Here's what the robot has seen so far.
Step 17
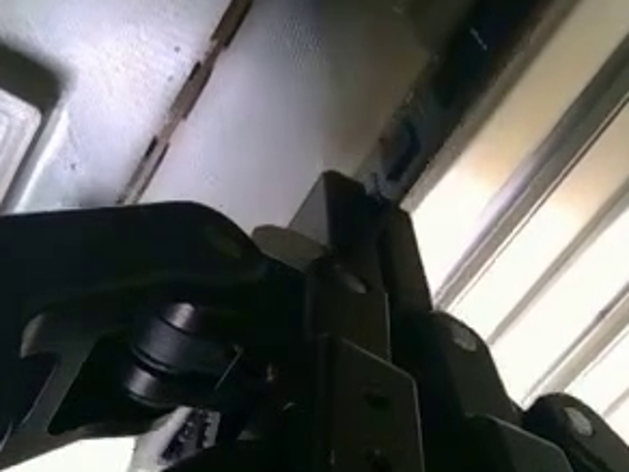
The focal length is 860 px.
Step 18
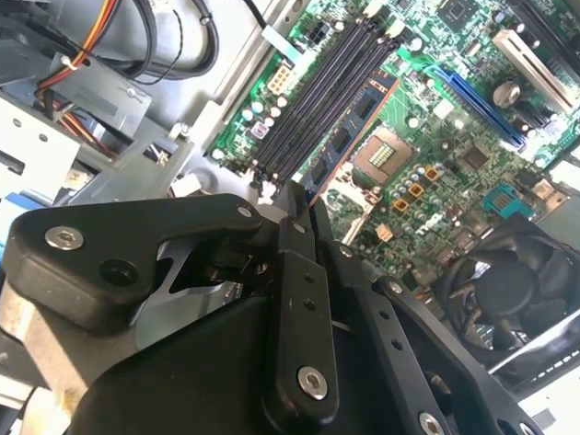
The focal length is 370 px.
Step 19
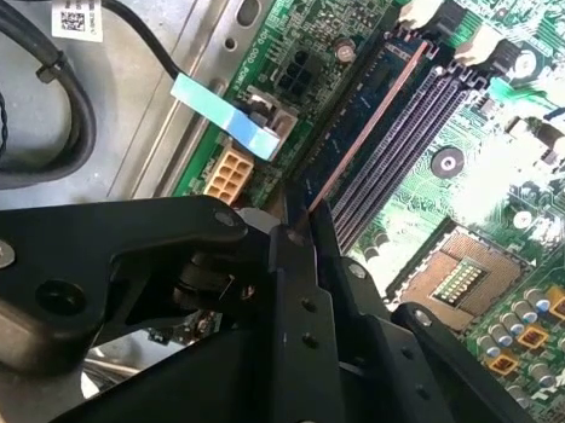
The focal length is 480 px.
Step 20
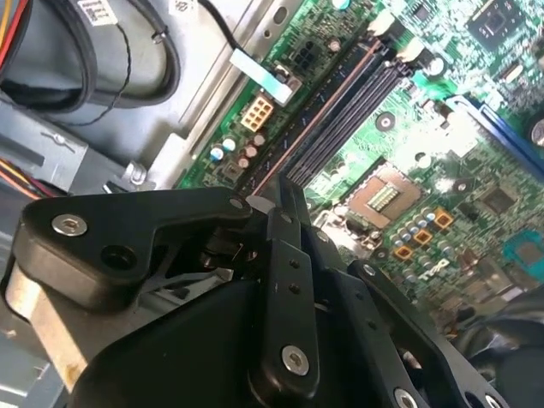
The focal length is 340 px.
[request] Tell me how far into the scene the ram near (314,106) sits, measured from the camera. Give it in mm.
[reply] Maybe 179 millimetres.
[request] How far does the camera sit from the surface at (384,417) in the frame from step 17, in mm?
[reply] 88 millimetres, roughly.
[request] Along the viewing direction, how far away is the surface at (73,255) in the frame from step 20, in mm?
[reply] 63 millimetres from the camera.
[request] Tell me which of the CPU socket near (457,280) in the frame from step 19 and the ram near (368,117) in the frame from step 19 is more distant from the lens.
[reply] The CPU socket is farther.
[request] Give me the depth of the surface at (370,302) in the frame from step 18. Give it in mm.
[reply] I'd estimate 93 millimetres.
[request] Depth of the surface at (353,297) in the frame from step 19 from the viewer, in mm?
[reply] About 110 millimetres from the camera.
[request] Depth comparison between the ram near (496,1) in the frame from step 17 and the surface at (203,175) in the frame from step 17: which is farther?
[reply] I think the surface at (203,175) in the frame from step 17.
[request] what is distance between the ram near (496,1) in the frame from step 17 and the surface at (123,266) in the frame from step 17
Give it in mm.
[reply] About 87 millimetres apart.
